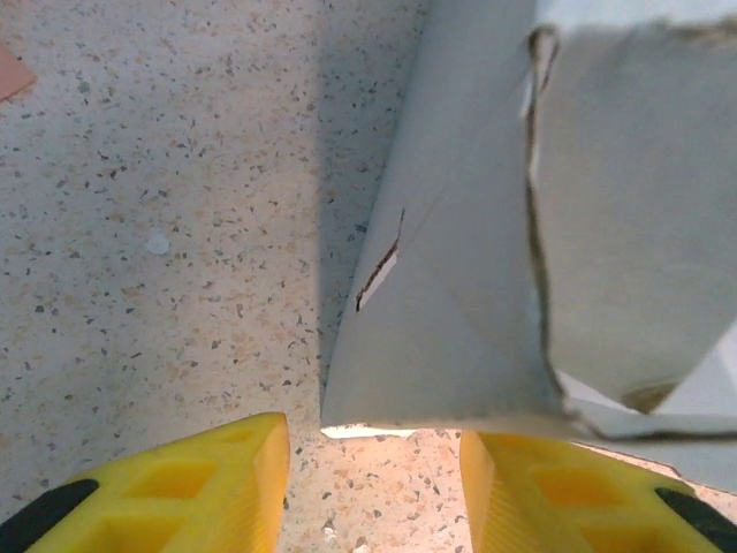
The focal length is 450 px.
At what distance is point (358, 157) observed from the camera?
18.3cm

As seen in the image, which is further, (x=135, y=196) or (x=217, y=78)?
(x=217, y=78)

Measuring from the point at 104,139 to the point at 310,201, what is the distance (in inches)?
3.08

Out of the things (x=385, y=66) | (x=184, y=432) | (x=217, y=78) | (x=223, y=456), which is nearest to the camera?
(x=223, y=456)

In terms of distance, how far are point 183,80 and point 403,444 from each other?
162 millimetres

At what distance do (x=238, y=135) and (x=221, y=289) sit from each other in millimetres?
63

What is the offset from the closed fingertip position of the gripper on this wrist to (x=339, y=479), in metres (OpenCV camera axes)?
(-0.011, 0.030, 0.048)

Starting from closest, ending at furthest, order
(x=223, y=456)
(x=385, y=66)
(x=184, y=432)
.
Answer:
1. (x=223, y=456)
2. (x=184, y=432)
3. (x=385, y=66)

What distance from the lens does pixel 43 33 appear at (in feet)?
0.565

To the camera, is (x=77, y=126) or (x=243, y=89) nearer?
(x=77, y=126)

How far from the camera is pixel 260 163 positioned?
17.3cm

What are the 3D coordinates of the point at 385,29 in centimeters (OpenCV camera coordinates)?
(0.8, -11.6, 20.9)

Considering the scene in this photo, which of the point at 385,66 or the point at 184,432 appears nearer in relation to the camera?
the point at 184,432

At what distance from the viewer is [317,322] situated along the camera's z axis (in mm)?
156

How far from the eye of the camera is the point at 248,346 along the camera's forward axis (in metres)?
0.149

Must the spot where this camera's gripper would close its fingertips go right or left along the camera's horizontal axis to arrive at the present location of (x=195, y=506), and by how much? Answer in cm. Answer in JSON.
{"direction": "left", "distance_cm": 2.4}

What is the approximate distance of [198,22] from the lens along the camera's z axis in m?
0.189

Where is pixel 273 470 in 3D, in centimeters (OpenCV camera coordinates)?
(-1.8, 3.6, 8.2)

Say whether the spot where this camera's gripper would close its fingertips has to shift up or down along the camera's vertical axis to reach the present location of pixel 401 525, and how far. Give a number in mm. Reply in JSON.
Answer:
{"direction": "down", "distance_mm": 44}

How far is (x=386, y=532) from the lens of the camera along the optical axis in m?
0.138

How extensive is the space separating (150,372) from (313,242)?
7.0cm

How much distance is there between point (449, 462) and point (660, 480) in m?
0.092

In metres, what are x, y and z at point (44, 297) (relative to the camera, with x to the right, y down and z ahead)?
(-0.103, 0.007, 0.141)

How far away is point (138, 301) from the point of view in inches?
5.77

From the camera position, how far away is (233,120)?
0.177 metres

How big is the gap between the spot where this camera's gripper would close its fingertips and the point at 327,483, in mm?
58
